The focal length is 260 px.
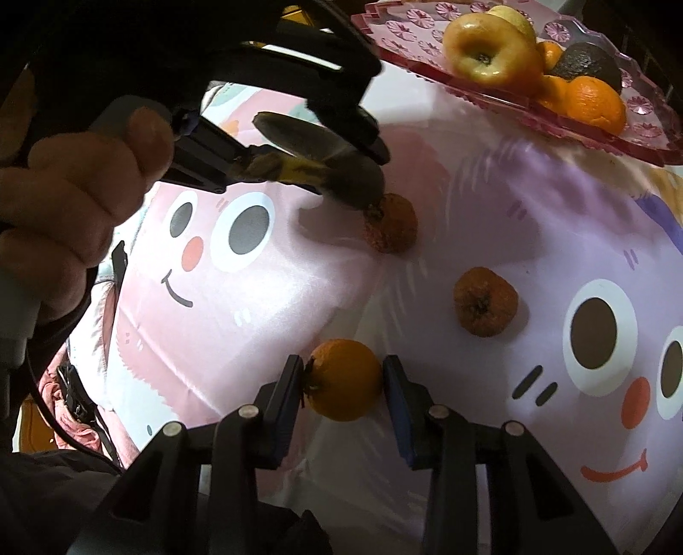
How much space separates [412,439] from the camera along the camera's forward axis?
2.72 inches

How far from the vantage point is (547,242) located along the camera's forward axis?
114mm

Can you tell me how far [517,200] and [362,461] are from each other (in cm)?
17.9

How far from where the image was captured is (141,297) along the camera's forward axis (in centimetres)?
24.1

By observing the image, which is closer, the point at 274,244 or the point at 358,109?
the point at 358,109

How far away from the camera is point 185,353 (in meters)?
0.192

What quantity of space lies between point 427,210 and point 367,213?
0.039 m

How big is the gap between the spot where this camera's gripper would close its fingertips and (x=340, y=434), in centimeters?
4.5

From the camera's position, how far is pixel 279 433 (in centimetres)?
7.3

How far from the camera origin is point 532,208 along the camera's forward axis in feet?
0.396

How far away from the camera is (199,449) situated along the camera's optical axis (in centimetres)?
6.2

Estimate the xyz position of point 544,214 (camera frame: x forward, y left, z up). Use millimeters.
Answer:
(117, -121, 47)

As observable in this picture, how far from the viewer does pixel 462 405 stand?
11.7 cm

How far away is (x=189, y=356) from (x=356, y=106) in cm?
21.4

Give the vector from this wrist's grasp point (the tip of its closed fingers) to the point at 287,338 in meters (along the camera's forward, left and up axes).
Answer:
(0.030, 0.036, 0.009)

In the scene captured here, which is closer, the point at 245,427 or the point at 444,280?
the point at 245,427

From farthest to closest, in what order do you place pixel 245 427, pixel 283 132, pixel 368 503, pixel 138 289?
pixel 138 289 → pixel 283 132 → pixel 368 503 → pixel 245 427

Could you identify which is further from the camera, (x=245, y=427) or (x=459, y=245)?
(x=459, y=245)

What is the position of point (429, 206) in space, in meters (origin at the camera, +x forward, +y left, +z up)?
(0.144, -0.052, 0.052)

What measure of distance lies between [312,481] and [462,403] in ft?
0.342

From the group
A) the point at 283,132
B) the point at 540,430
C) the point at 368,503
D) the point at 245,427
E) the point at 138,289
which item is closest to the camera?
the point at 245,427

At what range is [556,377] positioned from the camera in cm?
10.0

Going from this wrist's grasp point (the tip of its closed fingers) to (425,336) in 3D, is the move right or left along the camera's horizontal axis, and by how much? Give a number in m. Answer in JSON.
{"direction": "right", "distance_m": 0.042}

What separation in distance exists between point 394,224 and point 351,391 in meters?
0.083

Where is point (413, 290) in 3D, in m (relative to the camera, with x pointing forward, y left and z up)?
(0.138, -0.038, 0.002)

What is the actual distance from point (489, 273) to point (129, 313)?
0.365 meters

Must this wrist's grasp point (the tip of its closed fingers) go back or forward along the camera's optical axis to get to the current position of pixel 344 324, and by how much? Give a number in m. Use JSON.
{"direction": "forward", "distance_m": 0.019}
